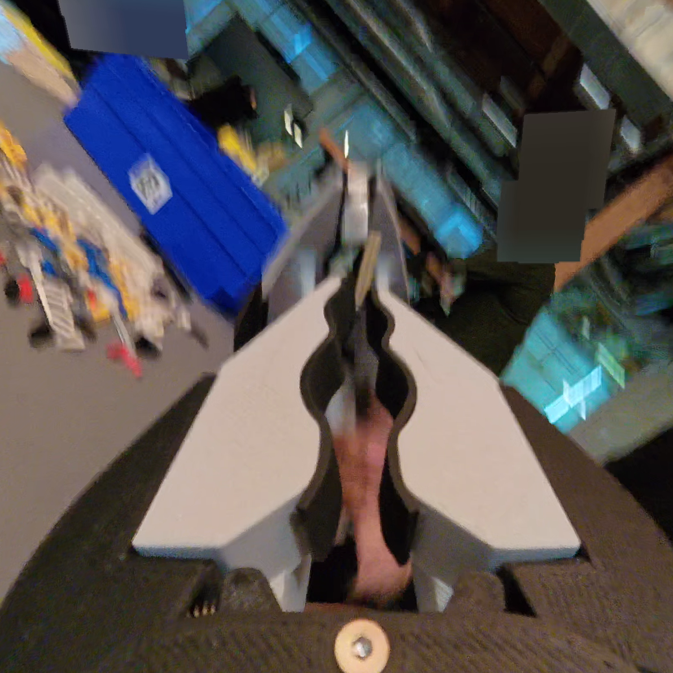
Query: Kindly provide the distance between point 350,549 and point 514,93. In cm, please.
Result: About 493.5 centimetres
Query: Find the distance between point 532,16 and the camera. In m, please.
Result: About 3.513 metres
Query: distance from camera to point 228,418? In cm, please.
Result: About 8.8 centimetres
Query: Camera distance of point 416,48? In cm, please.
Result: About 473.2 centimetres
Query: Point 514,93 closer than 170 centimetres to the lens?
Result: Nope
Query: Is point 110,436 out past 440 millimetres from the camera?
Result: Nope
